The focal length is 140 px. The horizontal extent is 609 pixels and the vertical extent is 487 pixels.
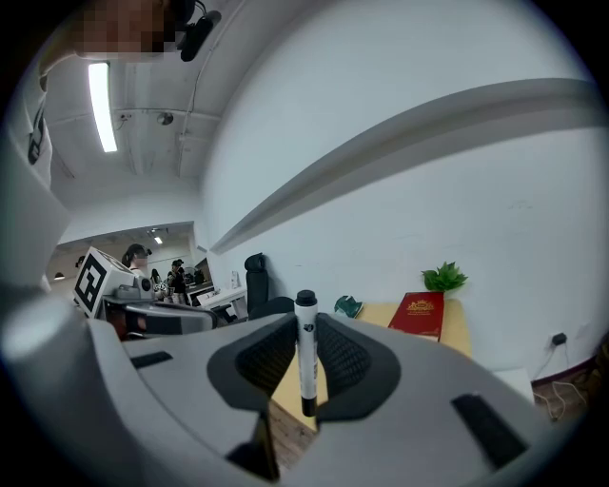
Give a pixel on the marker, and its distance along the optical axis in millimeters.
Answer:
[305,370], 104 millimeters

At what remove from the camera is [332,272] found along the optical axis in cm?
86.8

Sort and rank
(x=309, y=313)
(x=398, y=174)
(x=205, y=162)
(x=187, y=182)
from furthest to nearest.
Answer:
1. (x=187, y=182)
2. (x=205, y=162)
3. (x=398, y=174)
4. (x=309, y=313)

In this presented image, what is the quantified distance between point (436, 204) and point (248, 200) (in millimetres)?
1203

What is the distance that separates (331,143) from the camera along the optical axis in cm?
54.9

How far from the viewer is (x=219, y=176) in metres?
1.589

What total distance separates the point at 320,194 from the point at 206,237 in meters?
2.809

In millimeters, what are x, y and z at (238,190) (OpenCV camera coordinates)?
(-642, -487, 1217)

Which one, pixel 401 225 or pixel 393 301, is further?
pixel 393 301

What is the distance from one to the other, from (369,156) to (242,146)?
1.107 metres

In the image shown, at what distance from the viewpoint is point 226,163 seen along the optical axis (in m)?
1.360

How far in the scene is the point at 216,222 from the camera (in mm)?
1882

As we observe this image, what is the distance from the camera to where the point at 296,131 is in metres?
0.666

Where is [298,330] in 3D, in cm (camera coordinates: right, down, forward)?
(-0.7, 6.8, 10.2)

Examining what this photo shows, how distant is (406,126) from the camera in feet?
1.379

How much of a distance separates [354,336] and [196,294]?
4.095 meters

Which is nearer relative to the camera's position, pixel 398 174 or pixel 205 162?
pixel 398 174

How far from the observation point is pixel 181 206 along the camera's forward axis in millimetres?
2332
